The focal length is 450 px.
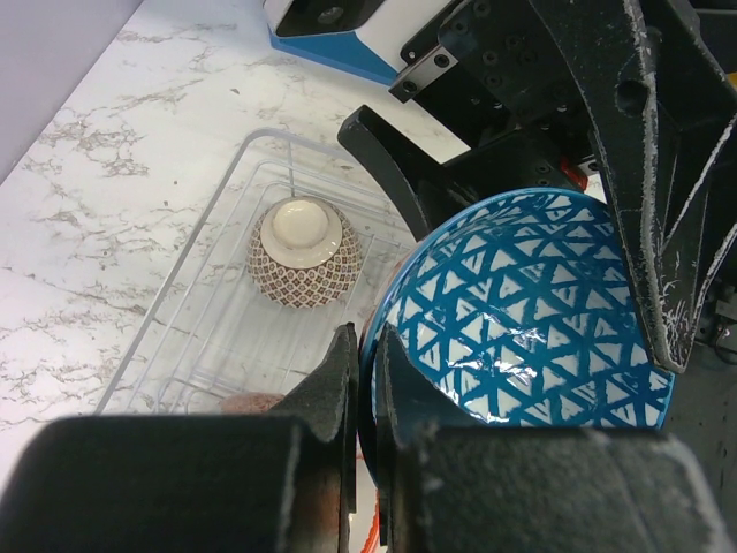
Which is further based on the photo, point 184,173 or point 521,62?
point 184,173

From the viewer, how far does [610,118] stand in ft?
0.405

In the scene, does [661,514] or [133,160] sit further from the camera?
[133,160]

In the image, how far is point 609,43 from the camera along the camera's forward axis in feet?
0.377

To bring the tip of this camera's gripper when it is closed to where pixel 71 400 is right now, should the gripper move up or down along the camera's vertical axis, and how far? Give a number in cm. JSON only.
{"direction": "down", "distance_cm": 9.5}

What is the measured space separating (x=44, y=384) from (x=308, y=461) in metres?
0.490

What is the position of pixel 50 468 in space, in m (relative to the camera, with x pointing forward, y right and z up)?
(0.033, -0.024, -0.014)

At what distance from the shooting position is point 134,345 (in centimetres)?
36.8

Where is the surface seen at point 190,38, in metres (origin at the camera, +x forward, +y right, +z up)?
(0.574, -0.237, 0.307)

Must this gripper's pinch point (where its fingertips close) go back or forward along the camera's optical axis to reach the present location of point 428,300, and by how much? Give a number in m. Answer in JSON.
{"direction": "forward", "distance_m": 0.023}

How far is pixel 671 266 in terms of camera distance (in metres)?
0.134

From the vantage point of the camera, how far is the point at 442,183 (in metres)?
0.204

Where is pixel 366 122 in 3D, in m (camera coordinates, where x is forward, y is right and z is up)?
(0.189, -0.003, 0.065)

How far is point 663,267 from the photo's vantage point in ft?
0.430

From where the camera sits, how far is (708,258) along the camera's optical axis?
5.60 inches

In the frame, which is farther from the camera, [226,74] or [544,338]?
[226,74]

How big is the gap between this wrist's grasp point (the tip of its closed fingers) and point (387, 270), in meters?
0.335

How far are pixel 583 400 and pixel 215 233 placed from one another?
410mm

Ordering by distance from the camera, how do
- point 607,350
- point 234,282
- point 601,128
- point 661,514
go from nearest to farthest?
point 661,514 < point 601,128 < point 607,350 < point 234,282

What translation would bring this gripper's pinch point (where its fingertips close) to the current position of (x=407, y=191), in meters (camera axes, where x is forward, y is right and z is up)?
(0.047, 0.016, 0.056)

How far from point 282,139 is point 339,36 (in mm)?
167

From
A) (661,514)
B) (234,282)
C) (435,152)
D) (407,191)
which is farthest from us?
(435,152)

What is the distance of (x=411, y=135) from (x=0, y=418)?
1.665 feet

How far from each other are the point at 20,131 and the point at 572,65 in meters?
0.584

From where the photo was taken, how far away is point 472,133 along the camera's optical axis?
0.204m

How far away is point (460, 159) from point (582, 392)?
11.2cm

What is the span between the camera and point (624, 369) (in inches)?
6.61
